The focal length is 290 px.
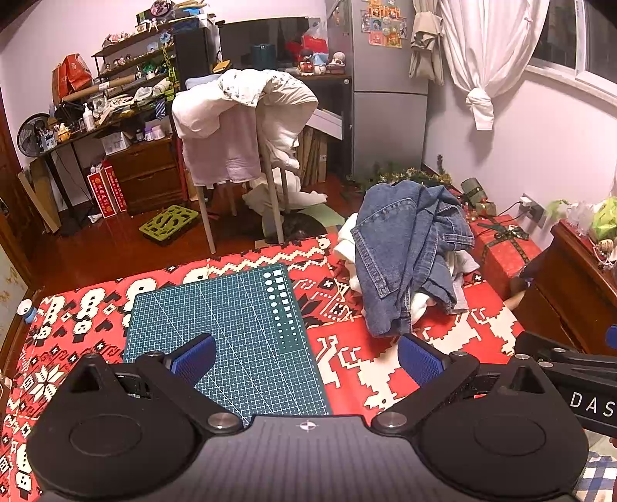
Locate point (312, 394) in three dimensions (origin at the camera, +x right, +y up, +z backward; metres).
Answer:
(0.006, -0.156, -0.337)

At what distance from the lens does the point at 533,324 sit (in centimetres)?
74.6

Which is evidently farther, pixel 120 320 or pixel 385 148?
pixel 385 148

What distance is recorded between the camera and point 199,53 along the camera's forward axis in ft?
3.90

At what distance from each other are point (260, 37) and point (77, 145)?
64.90 inches

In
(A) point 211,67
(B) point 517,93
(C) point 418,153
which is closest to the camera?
(B) point 517,93

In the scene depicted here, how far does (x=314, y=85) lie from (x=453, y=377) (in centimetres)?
177.8

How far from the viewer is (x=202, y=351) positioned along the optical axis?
119 mm

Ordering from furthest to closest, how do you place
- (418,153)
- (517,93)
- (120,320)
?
(418,153) → (517,93) → (120,320)

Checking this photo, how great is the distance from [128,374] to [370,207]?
365 mm

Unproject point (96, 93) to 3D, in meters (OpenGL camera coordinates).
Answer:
(-1.445, 1.201, -1.269)

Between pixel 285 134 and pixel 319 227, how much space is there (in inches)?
19.32

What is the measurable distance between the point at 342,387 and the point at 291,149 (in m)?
0.94

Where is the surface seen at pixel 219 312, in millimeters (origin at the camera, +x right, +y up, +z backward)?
(-143, -69, -447)

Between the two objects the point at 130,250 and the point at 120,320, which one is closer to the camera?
the point at 120,320

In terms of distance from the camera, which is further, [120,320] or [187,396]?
[120,320]

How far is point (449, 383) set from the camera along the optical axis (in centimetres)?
7.4

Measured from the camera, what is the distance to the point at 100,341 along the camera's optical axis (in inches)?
15.84

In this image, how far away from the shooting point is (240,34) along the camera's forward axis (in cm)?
139.2

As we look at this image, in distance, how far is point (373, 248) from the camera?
14.08 inches

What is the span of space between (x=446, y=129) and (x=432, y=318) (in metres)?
1.59

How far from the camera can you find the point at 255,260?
54.0cm

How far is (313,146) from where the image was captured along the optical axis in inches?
66.42
